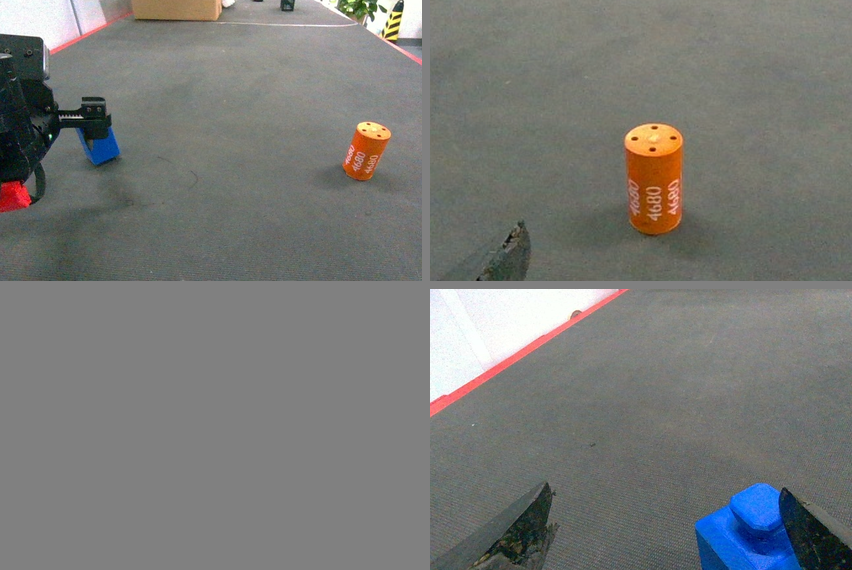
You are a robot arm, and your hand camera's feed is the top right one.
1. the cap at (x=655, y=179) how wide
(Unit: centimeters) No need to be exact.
4cm
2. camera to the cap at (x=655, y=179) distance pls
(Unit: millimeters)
374mm
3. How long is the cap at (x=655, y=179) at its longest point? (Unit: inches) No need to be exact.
4in
